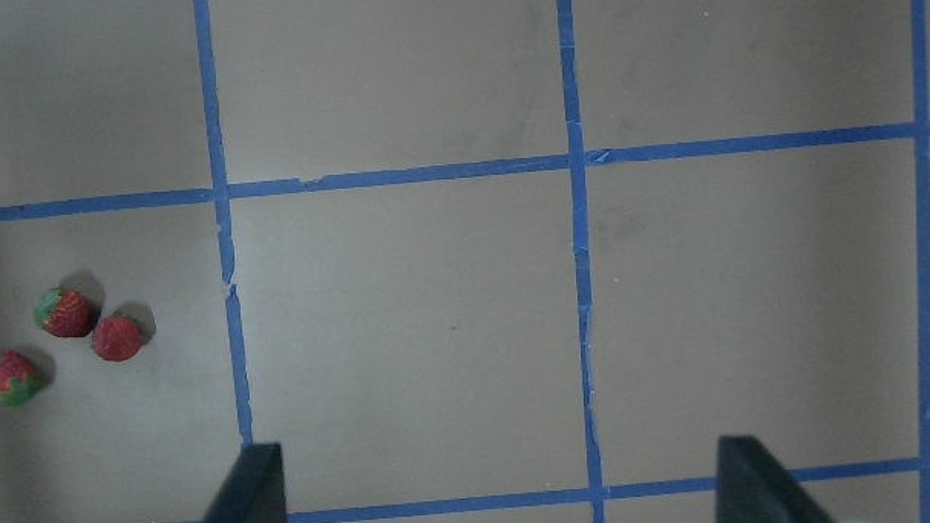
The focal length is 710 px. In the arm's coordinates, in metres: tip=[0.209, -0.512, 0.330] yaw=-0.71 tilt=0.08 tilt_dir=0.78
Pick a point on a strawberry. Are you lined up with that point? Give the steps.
Strawberry: at (13, 382)
Going straight down, the gripper lands at: (462, 270)
Offset right in the image ≈ -0.299 m
Offset up in the image ≈ -0.065 m
Image right, in the arm's axes = (cos(yaw), sin(yaw)) = (cos(-0.71), sin(-0.71)) = (0.758, -0.652)
Image up, in the arm's axes = (-sin(yaw), cos(yaw)) = (0.652, 0.758)
Move = offset right * image right + offset up * image up = -0.299 * (0.758, -0.652) + (-0.065) * (0.652, 0.758) = (-0.269, 0.146) m
New position = tip + move = (0.209, -0.512) + (-0.269, 0.146) = (-0.060, -0.366) m
Length of the move = sqrt((-0.269)^2 + 0.146^2) = 0.306 m
Lined up (within 0.02 m)? 0.306 >= 0.02, so no
